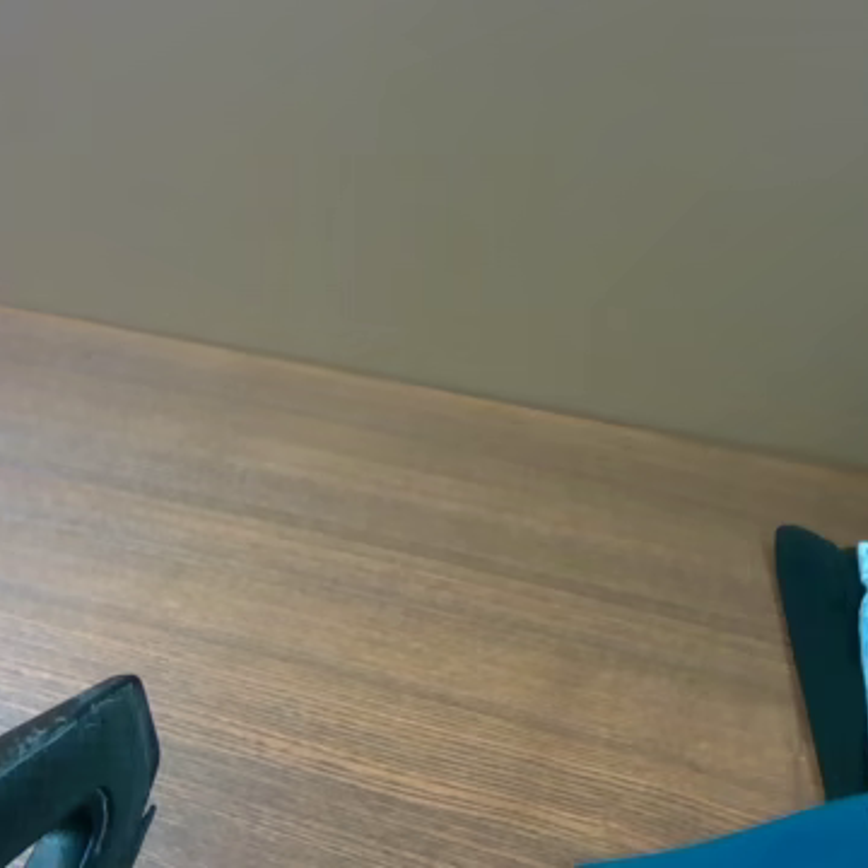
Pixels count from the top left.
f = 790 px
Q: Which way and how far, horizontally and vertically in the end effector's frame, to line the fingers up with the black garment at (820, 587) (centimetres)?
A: right: 15.3 / down: 19.3
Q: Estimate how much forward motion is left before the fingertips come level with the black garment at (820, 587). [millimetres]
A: 296
